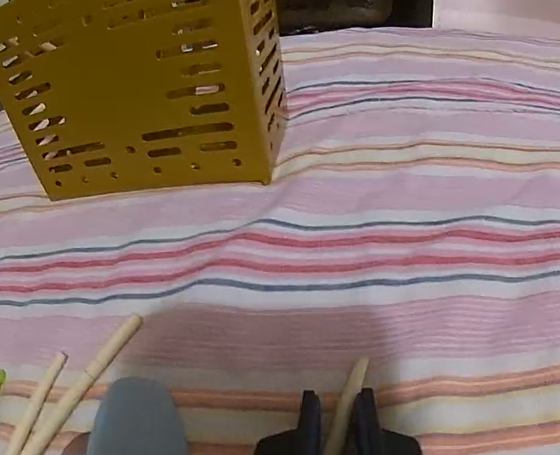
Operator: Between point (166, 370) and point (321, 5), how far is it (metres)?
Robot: about 0.979 m
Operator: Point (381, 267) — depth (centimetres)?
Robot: about 15.4 cm
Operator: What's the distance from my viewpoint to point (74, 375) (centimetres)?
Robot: about 14.1 cm
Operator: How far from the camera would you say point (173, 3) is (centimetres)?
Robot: about 15.7 cm
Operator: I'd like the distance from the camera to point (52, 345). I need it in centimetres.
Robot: about 15.3 cm
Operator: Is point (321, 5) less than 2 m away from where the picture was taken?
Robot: yes
